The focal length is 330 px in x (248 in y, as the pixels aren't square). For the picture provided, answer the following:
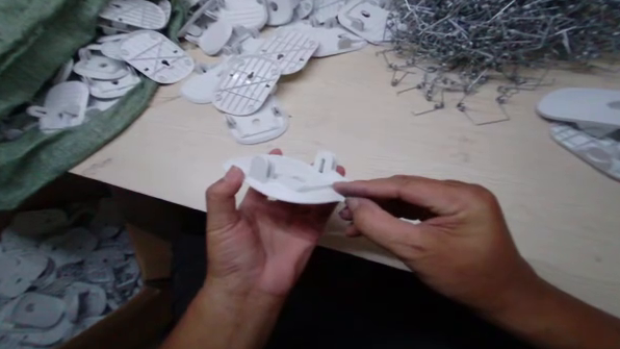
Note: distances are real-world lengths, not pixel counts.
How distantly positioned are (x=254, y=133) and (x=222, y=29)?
282mm

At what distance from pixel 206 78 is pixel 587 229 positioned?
564mm

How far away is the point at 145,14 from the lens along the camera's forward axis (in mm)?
537

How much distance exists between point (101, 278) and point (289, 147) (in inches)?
29.62

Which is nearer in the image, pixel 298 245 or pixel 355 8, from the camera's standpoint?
pixel 298 245

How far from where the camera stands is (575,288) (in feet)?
1.131

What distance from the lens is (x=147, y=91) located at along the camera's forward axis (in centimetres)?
52.6

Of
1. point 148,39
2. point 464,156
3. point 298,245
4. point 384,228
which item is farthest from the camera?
point 148,39

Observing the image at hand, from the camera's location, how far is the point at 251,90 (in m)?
0.474

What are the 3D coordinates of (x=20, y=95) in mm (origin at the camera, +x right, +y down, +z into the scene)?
(-440, -156, 464)

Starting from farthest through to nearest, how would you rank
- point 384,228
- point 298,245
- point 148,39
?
point 148,39, point 298,245, point 384,228

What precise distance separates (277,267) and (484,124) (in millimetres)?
347

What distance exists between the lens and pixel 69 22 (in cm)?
48.1

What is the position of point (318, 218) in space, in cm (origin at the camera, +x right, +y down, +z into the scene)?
(0.7, 5.1, 31.3)

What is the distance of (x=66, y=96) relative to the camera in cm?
50.8

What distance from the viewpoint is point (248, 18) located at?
0.546 meters

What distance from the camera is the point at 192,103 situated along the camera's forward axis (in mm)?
507

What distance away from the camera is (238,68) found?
48.1cm

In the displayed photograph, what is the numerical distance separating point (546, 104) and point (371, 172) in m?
0.252

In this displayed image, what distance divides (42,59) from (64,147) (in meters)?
0.190

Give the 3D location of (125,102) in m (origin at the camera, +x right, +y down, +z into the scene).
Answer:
(-0.301, -0.154, 0.507)
